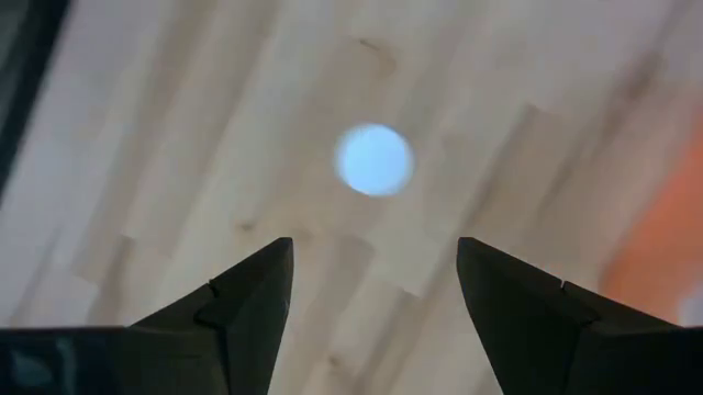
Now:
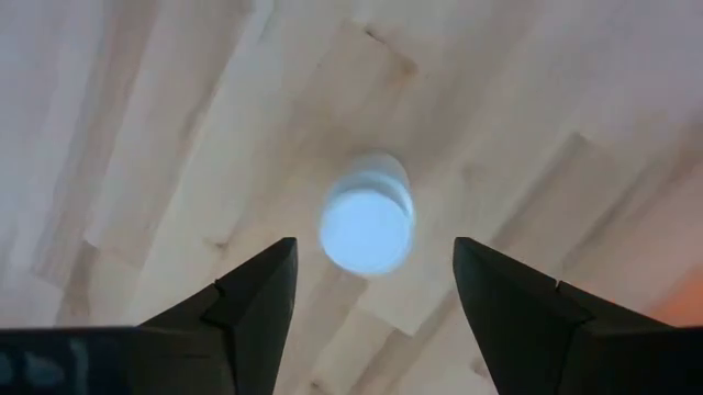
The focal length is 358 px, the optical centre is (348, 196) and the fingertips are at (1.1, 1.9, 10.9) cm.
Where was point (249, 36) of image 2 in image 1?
[270, 53]
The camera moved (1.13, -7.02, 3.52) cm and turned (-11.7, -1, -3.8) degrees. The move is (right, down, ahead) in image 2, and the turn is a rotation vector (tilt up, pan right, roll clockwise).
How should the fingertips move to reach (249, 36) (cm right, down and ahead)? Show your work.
Match in image 1: (270, 53)
Lens distortion: small
With the camera's turn undone = (270, 53) rotated by (11.7, 1, 3.8) degrees = (281, -45)
Disparity in y = -45 - 36 = -81 px
Pixels from centre = -45 - 196 = -241 px
Depth = (focal length * move down - pixels from centre * move ahead) / disparity = (358 * (-7.02) - (-241) * 3.52) / (-81) = (-2513.16 - (-848.32)) / (-81) = -1664.84 / (-81) = 20.6 cm
Right of the camera = (x - centre x) * depth / focal length = (249 - 348) * 20.6 / 358 = -5.7 cm
Down from the camera = (y - centre y) * depth / focal length = (36 - 196) * 20.6 / 358 = -9.2 cm
From the fingertips = (right, down, depth) - fingertips = (-5.7, -9.2, 20.6) - (1.1, 1.9, 10.9) = (-6.8, -11.1, 9.7) cm
Would the fingertips close on that exact spot? no
